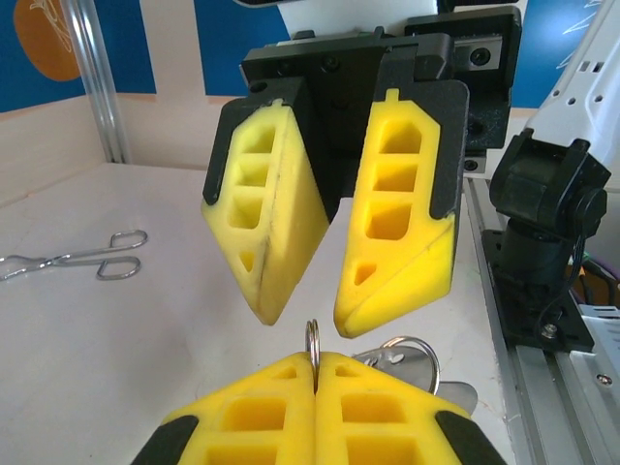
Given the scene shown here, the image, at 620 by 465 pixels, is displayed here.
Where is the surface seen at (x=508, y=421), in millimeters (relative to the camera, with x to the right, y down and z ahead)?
(140, 134, 266)

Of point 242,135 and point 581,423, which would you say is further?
point 581,423

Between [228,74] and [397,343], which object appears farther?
[228,74]

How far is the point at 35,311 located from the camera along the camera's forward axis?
1.236 ft

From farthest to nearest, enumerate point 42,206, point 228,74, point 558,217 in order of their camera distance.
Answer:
point 228,74 → point 42,206 → point 558,217

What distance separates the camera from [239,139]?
4.69 inches

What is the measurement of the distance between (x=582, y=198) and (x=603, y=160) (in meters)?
0.036

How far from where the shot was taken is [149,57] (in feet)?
2.428

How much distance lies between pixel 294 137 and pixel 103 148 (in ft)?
2.791

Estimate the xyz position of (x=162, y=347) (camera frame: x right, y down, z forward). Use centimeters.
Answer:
(-13.0, 10.1, 33.3)

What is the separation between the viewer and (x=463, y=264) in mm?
438

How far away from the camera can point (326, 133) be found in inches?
5.80

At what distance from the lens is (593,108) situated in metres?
0.302

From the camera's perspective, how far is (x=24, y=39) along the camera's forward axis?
0.642 meters

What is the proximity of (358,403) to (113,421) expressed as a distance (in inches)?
10.62

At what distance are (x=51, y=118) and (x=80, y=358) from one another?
574 mm

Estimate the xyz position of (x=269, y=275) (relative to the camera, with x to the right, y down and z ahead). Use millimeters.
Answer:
(-11, 12, 107)

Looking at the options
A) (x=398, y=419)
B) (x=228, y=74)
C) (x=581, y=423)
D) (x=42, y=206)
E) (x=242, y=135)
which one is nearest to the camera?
(x=398, y=419)

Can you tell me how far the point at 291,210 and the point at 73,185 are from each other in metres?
0.694

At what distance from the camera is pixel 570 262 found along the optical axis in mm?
382

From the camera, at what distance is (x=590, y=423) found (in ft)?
0.868

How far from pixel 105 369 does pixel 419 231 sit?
12.41 inches

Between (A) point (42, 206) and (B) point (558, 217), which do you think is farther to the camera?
(A) point (42, 206)
